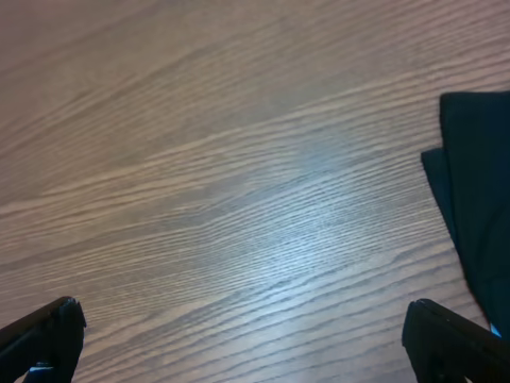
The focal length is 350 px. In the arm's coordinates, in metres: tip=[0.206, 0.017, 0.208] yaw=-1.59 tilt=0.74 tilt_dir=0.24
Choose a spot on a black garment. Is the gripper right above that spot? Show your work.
Black garment: at (507, 166)
Where the gripper would land: (301, 299)
Offset right in the image ≈ 0.176 m
Offset up in the image ≈ 0.107 m
Image right, in the arm's axes = (cos(yaw), sin(yaw)) = (cos(-1.59), sin(-1.59)) = (-0.019, -1.000)
Image up, in the arm's axes = (-sin(yaw), cos(yaw)) = (1.000, -0.019)
Move = offset right × image right + offset up × image up = 0.176 × (-0.019, -1.000) + 0.107 × (1.000, -0.019) = (0.104, -0.178) m
Goal = tip + move = (0.206, 0.017) + (0.104, -0.178) = (0.310, -0.161) m
Distance to move = √(0.104² + (-0.178)²) = 0.206 m
Lined up (within 0.02 m)? 0.206 ≥ 0.02, so no
